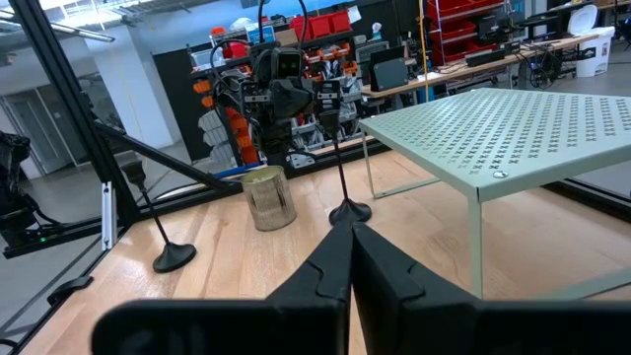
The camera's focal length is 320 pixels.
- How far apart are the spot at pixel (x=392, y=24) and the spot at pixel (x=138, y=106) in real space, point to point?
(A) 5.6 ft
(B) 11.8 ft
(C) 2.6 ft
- B
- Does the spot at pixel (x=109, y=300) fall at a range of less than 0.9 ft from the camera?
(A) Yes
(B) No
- B
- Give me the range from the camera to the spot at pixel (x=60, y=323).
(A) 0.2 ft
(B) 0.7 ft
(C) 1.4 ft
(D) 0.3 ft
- C
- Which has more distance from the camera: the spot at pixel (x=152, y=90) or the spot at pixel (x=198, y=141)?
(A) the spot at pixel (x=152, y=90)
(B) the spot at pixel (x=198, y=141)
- A
